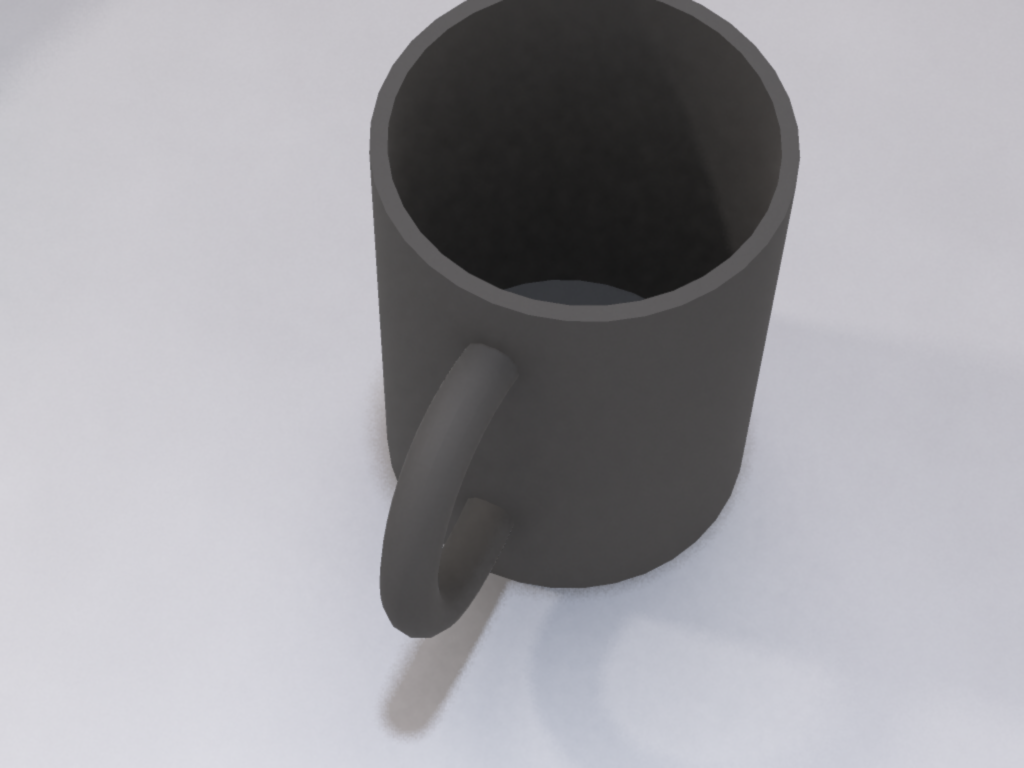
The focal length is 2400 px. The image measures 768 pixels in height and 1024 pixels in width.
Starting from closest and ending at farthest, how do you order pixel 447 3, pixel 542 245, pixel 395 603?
pixel 395 603
pixel 542 245
pixel 447 3

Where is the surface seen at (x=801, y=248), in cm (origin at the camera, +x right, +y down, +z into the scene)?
(6.1, -2.8, 50.3)

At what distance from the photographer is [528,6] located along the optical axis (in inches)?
16.42

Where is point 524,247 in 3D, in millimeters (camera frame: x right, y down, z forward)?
(3, -27, 481)

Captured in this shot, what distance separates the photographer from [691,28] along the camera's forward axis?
16.33 inches

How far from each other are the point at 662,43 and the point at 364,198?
4.16 inches

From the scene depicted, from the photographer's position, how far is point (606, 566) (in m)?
0.455

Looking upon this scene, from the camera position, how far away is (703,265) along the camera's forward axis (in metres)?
0.465

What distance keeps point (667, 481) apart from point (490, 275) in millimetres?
72

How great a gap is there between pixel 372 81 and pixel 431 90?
0.108 meters

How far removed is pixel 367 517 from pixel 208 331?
0.179 feet

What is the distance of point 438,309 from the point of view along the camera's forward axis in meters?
0.394

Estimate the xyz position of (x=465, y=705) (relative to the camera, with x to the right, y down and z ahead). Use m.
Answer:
(-0.009, 0.060, 0.449)

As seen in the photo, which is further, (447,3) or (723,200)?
(447,3)

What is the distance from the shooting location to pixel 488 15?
1.360 feet

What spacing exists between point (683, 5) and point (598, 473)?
0.272 feet

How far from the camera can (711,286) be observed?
1.257 ft

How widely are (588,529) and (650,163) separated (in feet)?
0.232

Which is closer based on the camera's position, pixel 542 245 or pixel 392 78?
pixel 392 78

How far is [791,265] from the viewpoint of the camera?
501 mm

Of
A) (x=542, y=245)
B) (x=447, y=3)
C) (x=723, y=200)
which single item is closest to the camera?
(x=723, y=200)

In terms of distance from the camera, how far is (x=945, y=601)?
18.16 inches

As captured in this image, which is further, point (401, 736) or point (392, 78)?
point (401, 736)
